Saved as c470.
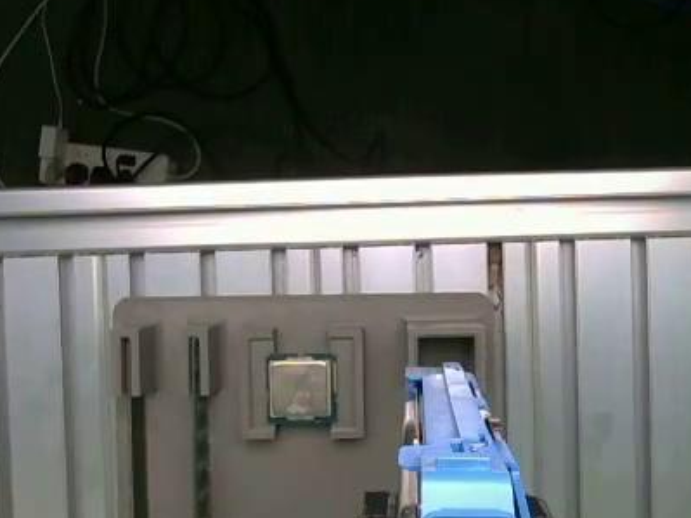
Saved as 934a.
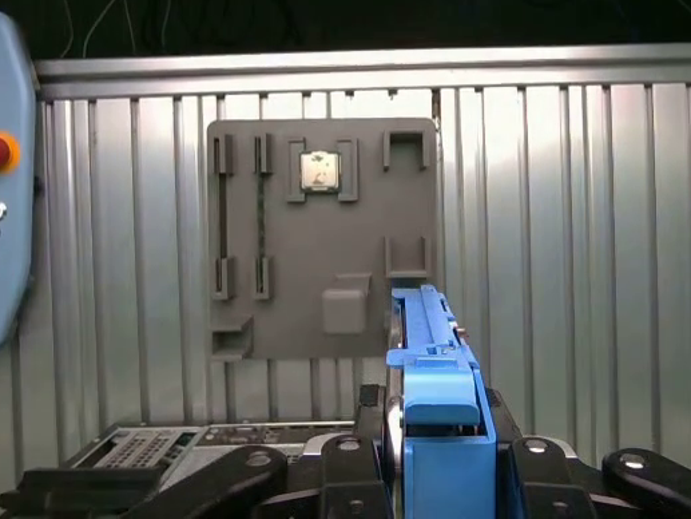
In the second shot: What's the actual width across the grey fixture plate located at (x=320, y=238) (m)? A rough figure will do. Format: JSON {"value_m": 0.20}
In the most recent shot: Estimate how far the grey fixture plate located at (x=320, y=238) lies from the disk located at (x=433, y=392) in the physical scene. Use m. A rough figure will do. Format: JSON {"value_m": 0.37}
